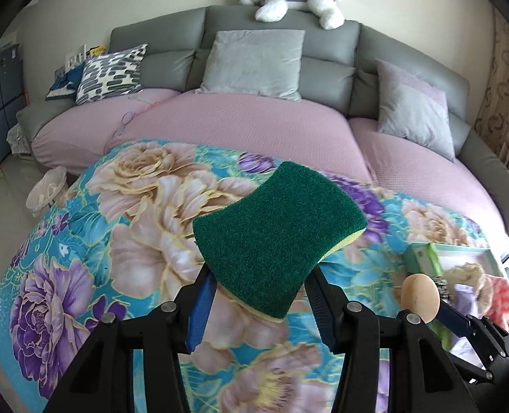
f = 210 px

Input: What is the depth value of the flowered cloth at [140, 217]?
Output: Approximately 270 mm
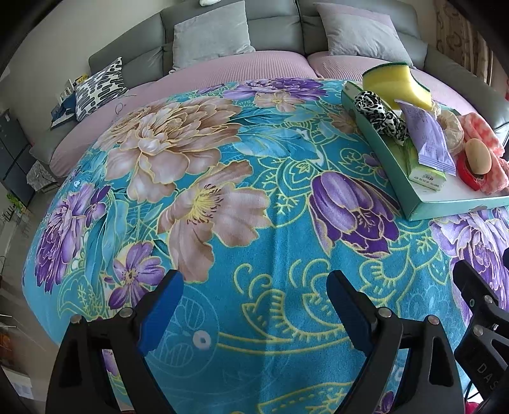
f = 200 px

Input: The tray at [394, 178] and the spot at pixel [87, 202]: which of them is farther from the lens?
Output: The spot at pixel [87, 202]
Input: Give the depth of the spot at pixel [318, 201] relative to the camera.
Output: Approximately 169 mm
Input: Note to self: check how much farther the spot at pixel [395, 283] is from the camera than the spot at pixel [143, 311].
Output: Approximately 45 mm
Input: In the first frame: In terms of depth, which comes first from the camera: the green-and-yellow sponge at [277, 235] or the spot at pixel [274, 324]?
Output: The green-and-yellow sponge at [277, 235]
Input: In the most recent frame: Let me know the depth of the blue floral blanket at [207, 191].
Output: Approximately 197 mm
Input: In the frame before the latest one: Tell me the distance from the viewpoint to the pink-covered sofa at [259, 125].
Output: Approximately 518 mm
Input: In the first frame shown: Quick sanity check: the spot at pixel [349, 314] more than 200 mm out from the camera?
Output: No
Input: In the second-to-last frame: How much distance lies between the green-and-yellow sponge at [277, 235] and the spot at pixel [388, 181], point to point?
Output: Approximately 475 mm
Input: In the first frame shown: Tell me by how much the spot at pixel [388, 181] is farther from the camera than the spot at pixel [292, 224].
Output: Approximately 332 mm
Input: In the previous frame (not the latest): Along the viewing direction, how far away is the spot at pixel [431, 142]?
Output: Approximately 583 mm
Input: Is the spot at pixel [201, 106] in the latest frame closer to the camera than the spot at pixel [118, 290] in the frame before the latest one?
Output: No
